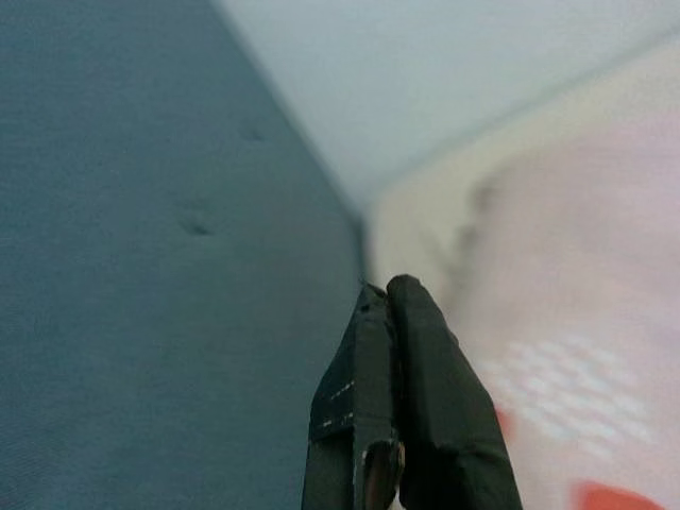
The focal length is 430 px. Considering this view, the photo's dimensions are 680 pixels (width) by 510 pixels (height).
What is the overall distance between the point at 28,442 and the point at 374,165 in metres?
0.69

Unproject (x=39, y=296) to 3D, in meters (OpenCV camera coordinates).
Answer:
(-0.137, 0.019, 0.197)

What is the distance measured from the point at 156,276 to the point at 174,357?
0.174 ft

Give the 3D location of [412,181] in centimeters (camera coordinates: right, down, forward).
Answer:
(13.0, -13.8, 80.6)

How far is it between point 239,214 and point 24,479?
0.907 ft

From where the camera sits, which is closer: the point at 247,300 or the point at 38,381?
the point at 38,381

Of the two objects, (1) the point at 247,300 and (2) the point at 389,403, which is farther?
(1) the point at 247,300

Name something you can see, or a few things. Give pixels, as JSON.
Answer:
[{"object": "pillow", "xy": [575, 351]}]

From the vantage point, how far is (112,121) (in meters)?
0.31

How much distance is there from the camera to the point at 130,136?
31.8cm

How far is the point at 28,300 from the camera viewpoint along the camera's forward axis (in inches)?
7.55

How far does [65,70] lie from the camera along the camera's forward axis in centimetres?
29.2

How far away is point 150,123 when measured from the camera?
13.78 inches

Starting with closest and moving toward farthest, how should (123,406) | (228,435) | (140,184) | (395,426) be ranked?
(395,426) → (123,406) → (228,435) → (140,184)

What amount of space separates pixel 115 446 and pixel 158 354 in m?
0.06

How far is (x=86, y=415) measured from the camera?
0.620 feet

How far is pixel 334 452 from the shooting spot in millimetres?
64

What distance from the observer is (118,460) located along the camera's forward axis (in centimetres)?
19.1
